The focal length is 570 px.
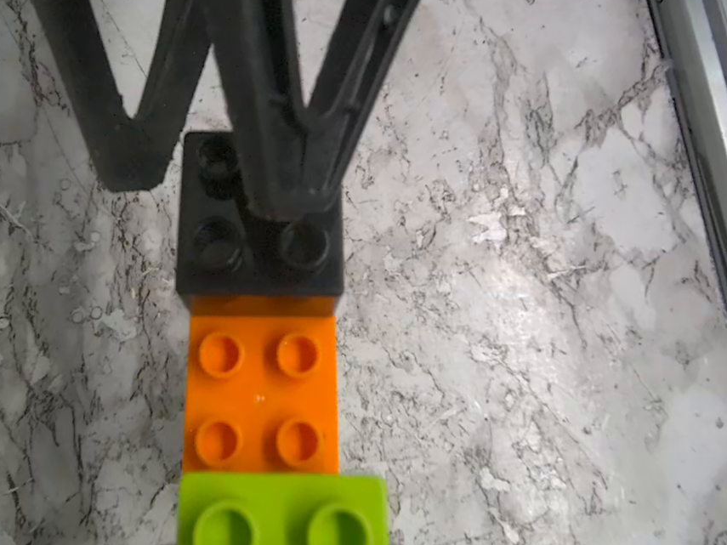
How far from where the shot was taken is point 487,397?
248 millimetres

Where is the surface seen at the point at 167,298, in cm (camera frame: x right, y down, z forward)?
(-8.4, 1.0, 23.2)

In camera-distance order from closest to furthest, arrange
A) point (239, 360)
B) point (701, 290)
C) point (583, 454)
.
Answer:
point (239, 360)
point (583, 454)
point (701, 290)

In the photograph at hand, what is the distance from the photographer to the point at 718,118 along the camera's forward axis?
0.302 m

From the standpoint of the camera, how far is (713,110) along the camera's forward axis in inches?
11.93

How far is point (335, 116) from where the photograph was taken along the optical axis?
0.094 metres

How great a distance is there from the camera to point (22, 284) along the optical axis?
0.221 metres

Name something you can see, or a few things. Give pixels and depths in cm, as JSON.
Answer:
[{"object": "black brick", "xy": [230, 261], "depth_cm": 9.9}, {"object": "orange brick", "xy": [264, 388], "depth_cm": 10.4}]

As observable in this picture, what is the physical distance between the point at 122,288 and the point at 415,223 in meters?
0.131

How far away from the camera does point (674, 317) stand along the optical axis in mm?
273

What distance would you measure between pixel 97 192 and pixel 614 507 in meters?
0.245

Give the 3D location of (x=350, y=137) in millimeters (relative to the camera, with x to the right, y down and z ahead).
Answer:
(-3, -22, 97)

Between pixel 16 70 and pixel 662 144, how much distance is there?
0.307 m

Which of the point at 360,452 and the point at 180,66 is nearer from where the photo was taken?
the point at 180,66

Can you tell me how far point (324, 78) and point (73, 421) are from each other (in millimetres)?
183

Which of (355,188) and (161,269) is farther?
(355,188)

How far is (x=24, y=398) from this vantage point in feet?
0.694

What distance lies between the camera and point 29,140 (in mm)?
236
